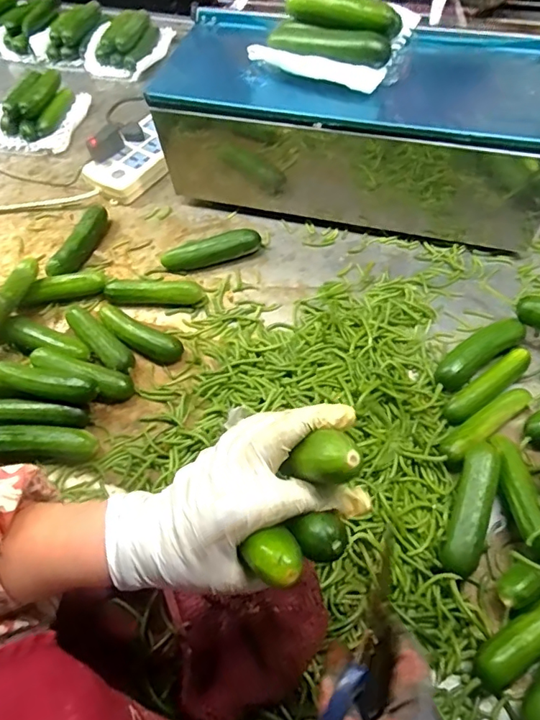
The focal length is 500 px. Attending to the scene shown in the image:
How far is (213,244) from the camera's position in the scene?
2.123ft

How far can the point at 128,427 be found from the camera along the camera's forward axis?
552 millimetres

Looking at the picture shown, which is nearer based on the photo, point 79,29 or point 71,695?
point 71,695

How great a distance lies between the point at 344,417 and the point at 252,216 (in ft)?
1.520

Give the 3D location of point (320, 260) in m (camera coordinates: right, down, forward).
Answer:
(0.067, -0.132, 0.654)

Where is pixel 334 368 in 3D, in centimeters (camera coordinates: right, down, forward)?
(7.0, 0.9, 53.7)

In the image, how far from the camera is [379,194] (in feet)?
2.288

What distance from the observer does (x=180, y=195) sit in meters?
0.730

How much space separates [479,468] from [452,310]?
21.9 cm

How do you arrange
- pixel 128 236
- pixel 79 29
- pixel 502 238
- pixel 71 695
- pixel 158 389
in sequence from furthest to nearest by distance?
pixel 79 29 > pixel 128 236 > pixel 502 238 > pixel 158 389 > pixel 71 695

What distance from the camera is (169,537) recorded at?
11.64 inches

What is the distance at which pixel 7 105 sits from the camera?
0.787 meters

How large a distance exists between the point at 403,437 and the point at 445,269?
0.246 m

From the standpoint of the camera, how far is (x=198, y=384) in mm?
568

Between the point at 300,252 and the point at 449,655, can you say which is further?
the point at 300,252

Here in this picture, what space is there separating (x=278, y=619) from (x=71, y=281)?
46.3 centimetres

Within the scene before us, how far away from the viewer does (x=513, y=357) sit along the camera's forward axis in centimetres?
52.4

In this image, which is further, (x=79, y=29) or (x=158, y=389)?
(x=79, y=29)

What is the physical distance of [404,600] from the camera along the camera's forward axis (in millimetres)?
431

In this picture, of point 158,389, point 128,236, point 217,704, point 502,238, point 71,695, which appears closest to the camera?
point 71,695

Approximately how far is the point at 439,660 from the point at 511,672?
5.3 cm

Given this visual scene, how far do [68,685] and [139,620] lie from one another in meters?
0.197

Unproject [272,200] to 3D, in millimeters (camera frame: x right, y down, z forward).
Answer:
(3, -224, 691)
